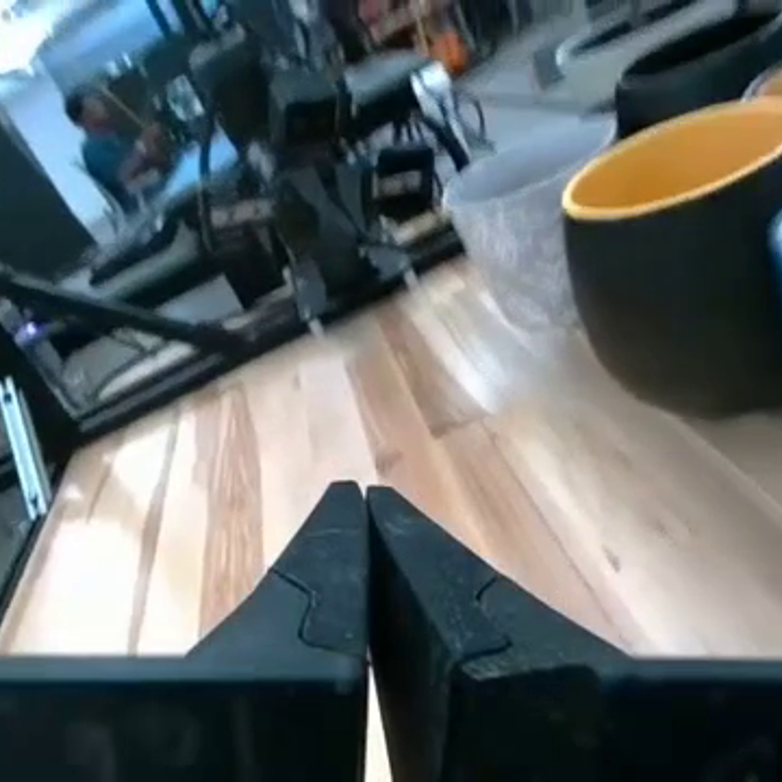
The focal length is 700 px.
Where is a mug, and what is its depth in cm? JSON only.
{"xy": [672, 205], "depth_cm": 24.9}
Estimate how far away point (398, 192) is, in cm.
56.7
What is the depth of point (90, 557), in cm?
57.8
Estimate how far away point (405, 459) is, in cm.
48.0
